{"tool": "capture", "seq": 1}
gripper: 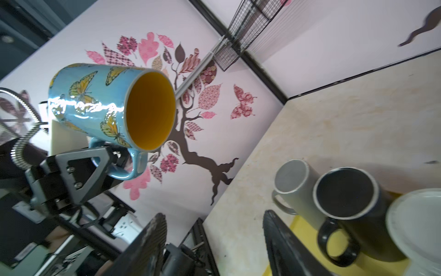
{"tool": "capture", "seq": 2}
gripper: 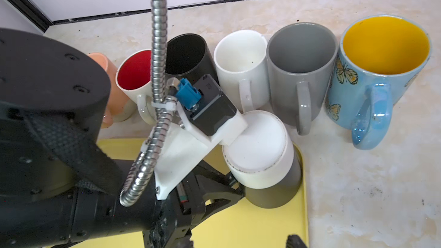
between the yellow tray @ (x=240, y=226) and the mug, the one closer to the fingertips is the mug.
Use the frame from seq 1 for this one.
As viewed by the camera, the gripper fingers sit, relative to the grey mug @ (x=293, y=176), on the left.
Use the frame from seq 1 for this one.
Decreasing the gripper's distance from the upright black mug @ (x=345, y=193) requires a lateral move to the right.
